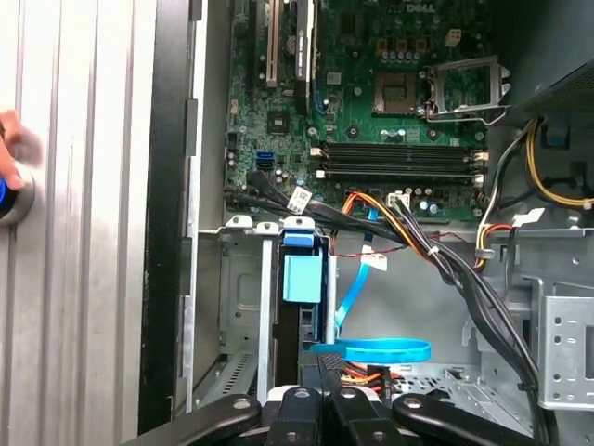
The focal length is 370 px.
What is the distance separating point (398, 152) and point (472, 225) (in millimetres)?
100

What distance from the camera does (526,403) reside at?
10.80 inches

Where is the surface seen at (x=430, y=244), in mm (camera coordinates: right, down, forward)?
(106, 14, 287)

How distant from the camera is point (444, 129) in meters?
0.345

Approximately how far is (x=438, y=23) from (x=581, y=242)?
24.2 cm

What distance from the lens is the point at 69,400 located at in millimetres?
375

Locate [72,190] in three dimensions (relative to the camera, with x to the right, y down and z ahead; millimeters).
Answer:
(-231, -39, 380)

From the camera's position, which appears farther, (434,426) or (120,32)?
(120,32)

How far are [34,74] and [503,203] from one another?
496mm

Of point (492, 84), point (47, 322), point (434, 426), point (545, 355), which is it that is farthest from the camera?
point (47, 322)

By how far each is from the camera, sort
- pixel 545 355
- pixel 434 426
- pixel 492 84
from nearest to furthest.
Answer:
pixel 434 426 → pixel 545 355 → pixel 492 84

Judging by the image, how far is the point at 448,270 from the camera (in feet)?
0.929

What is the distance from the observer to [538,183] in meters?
0.310

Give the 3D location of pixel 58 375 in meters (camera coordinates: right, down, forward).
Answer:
(-0.244, 0.153, 0.376)

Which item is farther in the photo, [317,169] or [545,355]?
[317,169]

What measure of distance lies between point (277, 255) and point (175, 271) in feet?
0.189

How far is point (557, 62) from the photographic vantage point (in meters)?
0.256

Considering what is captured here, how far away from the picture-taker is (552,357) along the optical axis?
196 mm

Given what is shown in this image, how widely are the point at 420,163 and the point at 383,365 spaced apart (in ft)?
0.645

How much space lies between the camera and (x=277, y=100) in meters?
0.353

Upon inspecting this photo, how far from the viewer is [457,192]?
1.126 ft

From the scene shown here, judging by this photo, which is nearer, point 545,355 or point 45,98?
point 545,355

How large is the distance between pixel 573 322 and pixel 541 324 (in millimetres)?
15
